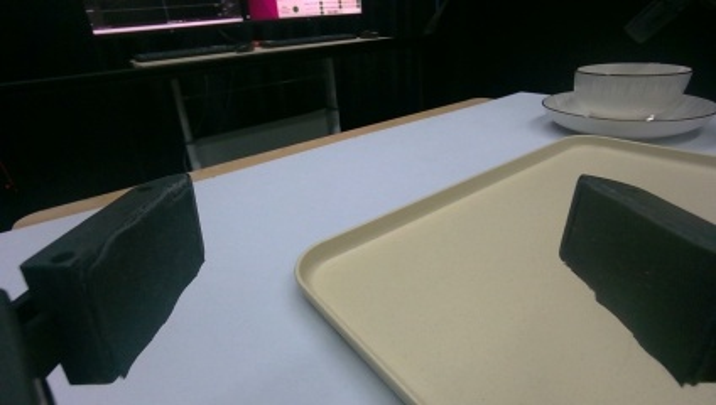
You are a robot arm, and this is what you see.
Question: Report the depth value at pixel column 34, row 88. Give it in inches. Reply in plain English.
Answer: Close to 33.0 inches.

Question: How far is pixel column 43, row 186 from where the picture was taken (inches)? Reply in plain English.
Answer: About 57.1 inches from the camera.

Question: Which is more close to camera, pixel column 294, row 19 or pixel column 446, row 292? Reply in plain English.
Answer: It's pixel column 446, row 292.

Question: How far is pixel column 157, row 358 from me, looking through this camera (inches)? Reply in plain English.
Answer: Maybe 7.3 inches.

